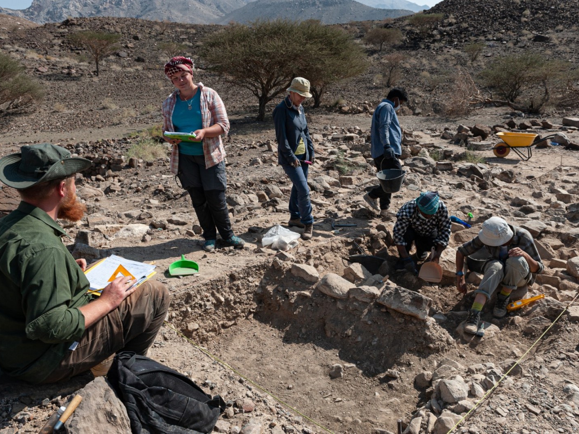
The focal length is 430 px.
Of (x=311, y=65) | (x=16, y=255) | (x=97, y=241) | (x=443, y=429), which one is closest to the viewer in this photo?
(x=16, y=255)

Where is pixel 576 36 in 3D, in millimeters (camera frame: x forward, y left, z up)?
(24943, -16520, 10406)

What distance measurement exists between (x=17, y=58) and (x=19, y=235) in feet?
85.9

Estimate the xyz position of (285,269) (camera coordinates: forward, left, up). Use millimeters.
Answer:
(4219, 39, -513)

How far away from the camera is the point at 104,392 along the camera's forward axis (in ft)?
6.62

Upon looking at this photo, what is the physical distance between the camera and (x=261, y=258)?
13.9 feet

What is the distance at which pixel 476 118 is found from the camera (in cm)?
1409

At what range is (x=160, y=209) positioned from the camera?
637 cm

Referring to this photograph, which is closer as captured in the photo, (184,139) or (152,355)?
(152,355)

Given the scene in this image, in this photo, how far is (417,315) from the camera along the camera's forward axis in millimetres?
3560

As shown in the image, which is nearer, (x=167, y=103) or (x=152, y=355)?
(x=152, y=355)

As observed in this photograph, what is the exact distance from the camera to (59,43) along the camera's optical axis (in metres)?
27.3

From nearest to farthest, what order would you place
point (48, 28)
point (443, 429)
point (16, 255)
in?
1. point (16, 255)
2. point (443, 429)
3. point (48, 28)

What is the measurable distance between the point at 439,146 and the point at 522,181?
9.74ft

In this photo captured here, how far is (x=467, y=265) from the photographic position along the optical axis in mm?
4206

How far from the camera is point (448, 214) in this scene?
446 centimetres

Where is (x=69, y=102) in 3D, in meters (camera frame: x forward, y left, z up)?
(16.50, 8.53, 4.42)

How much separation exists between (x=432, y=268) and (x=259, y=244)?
5.90 feet

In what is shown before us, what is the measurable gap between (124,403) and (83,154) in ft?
28.6

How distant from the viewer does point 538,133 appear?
445 inches

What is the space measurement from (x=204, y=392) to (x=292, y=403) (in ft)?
2.89

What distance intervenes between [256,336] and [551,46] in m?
27.5

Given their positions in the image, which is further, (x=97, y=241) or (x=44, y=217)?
(x=97, y=241)
